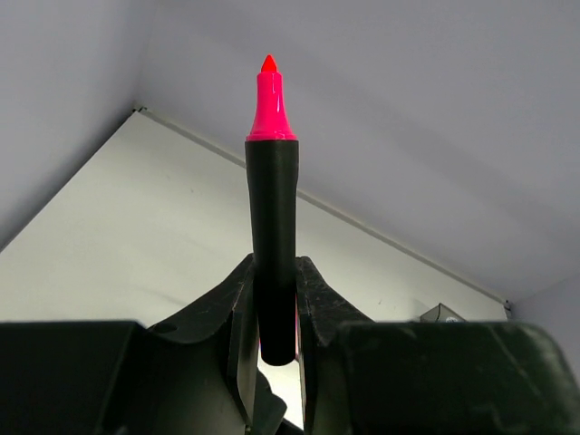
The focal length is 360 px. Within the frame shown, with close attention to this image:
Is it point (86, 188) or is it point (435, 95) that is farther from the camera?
point (435, 95)

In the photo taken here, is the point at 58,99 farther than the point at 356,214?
No

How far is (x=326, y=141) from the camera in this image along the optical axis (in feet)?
2.562

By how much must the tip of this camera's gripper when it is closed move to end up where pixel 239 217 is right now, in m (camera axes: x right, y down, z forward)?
(-0.101, -0.028, 0.573)

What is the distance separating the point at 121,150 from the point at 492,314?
1.000 m

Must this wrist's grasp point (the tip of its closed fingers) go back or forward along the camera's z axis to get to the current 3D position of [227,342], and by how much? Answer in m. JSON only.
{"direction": "back", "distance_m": 0.092}

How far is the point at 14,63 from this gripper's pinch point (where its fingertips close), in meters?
0.390

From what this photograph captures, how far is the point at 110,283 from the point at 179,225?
16.0cm

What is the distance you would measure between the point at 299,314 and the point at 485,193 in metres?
0.855

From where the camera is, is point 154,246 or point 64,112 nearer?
point 64,112

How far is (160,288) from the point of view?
55.4cm

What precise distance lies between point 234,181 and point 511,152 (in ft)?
1.921

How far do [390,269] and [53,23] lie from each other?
0.766 meters

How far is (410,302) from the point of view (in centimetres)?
82.8

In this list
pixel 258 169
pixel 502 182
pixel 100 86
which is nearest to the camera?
pixel 258 169

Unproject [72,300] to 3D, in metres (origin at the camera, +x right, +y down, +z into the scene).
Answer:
(-0.303, 0.107, 0.483)

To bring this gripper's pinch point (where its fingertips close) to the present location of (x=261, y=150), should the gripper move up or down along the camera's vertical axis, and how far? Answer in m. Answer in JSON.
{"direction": "up", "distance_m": 0.037}

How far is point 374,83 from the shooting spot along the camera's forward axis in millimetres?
675

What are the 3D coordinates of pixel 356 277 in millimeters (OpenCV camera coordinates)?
(142, 122, 786)

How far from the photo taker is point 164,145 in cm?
73.3

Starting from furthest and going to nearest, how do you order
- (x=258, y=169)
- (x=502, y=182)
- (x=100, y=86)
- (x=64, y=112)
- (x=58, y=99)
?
(x=502, y=182) > (x=100, y=86) > (x=64, y=112) > (x=58, y=99) > (x=258, y=169)

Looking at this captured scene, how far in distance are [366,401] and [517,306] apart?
1241 millimetres

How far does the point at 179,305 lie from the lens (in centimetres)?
55.3

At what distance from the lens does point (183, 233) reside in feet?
2.072

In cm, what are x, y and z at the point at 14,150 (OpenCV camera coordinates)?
(-34.2, -8.9, 43.3)

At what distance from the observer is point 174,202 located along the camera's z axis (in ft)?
2.169

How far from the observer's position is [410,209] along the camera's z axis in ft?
2.878
